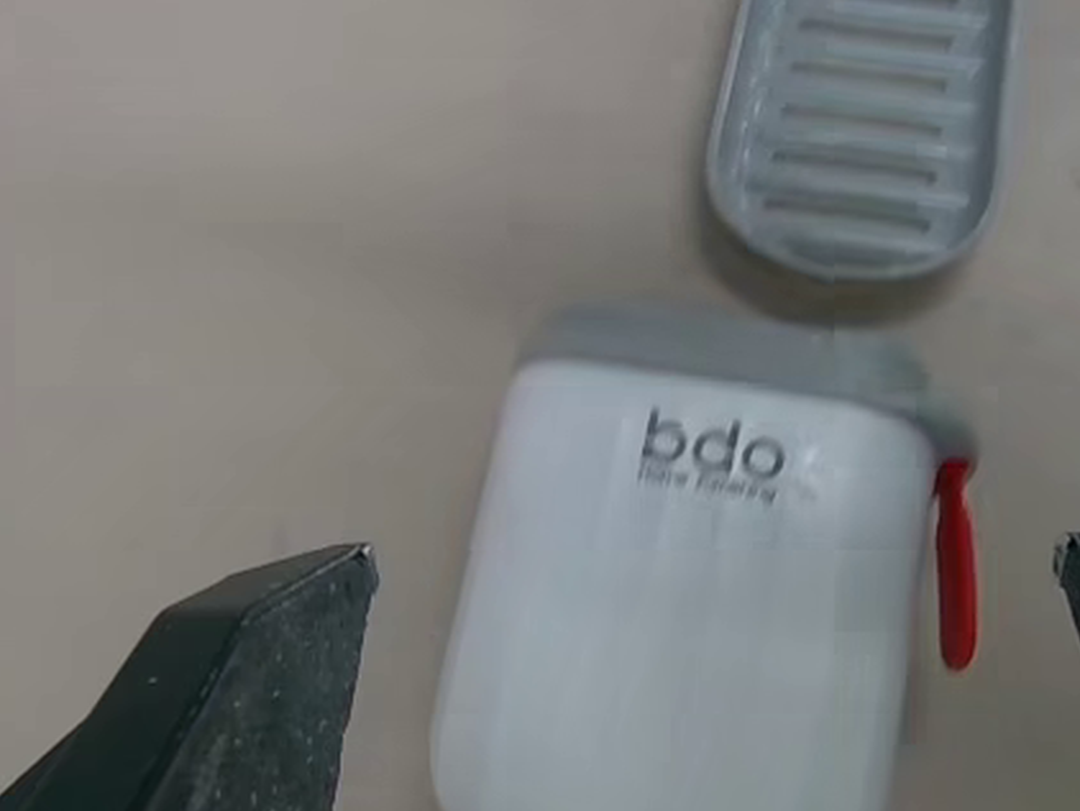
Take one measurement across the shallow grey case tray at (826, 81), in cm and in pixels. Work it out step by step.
Actual size ~ 5.5 cm
Edge pixels: (728, 65), (1000, 111)
Size in the image = sqrt((1000 - 728)**2 + (111 - 65)**2) = 276 px
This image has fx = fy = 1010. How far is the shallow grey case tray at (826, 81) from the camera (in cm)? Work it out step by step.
Depth = focal length * actual size / size in the image = 1010 * 5.5 / 276 = 20.1 cm
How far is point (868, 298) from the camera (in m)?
0.186
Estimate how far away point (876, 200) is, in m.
0.191
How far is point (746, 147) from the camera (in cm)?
19.8
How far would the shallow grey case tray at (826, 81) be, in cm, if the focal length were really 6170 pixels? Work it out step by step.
Depth = focal length * actual size / size in the image = 6170 * 5.5 / 276 = 123.0 cm
